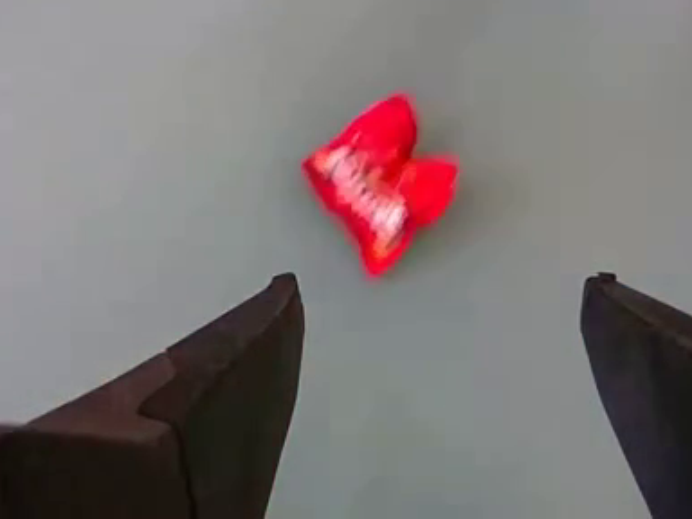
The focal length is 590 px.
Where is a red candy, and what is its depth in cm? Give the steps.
Location: (384, 191)
Opposite edges: (346, 129), (419, 228)
Apparent size = √((419 - 346)² + (228 - 129)²) = 123 px
Actual size ≈ 6.2 cm
Distance = focal length · actual size / apparent size = 590 · 6.2 / 123 = 29.7 cm
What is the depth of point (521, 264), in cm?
29.7
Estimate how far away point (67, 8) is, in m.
0.361
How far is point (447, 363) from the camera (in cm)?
27.6
